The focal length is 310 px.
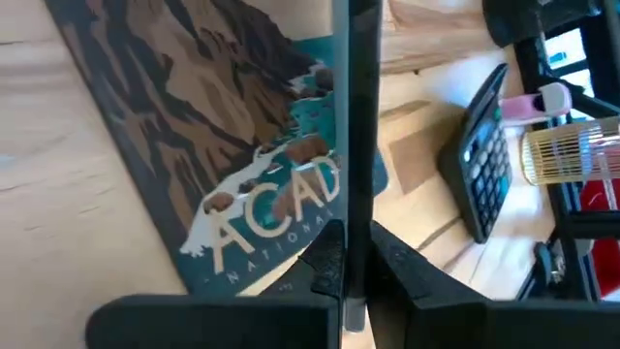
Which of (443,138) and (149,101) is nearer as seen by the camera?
(149,101)

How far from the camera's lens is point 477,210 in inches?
11.83

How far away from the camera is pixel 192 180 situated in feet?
0.48

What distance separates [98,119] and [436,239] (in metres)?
0.27

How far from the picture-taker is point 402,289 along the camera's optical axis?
0.199 feet

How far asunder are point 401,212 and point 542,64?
0.42 m

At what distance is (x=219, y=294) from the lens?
0.15 m

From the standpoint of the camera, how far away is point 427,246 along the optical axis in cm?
27.5

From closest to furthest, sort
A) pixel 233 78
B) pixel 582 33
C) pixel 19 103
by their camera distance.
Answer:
pixel 19 103, pixel 233 78, pixel 582 33

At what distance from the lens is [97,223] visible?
0.13 m

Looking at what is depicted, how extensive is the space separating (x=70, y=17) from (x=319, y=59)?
0.13m

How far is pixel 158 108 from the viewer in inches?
5.56

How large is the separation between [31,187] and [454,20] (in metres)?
0.41

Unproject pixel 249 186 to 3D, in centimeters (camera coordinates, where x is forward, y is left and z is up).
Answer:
(16.3, 3.3, -0.5)

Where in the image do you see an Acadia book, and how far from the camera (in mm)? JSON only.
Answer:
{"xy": [243, 165], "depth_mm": 163}

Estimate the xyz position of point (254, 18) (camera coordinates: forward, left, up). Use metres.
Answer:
(0.177, 0.033, 0.090)

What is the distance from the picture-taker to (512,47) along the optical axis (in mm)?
485

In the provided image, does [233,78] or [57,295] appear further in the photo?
[233,78]
